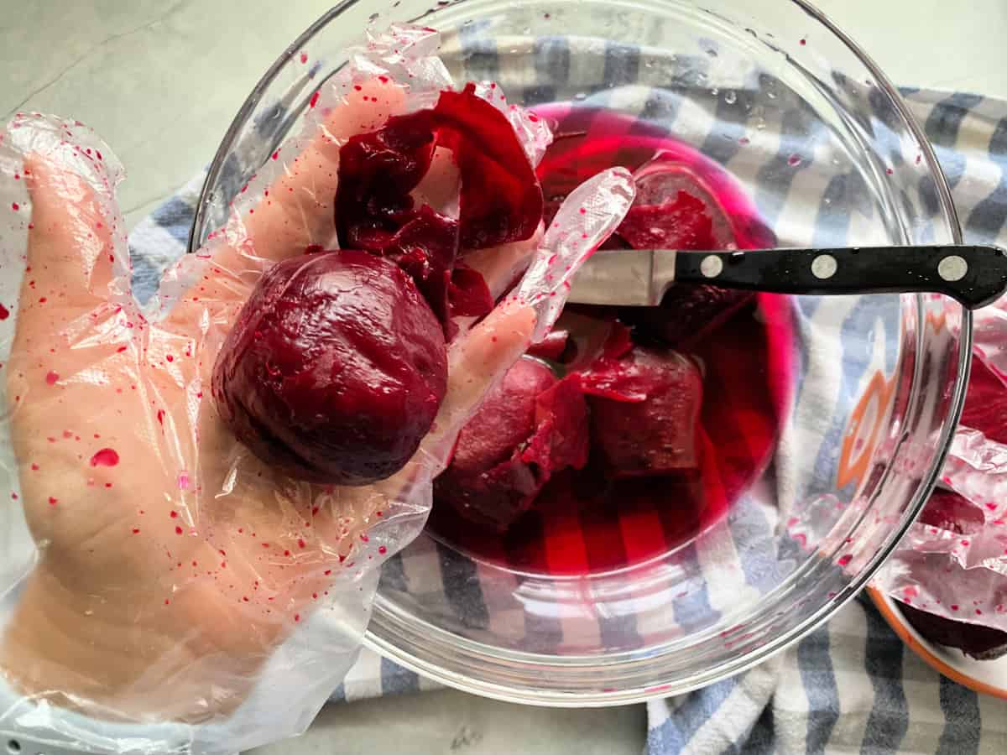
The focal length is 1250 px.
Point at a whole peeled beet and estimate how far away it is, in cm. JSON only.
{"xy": [333, 368], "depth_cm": 35.5}
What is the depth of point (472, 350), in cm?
40.4
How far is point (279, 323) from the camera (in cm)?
36.2
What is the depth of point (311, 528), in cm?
40.8
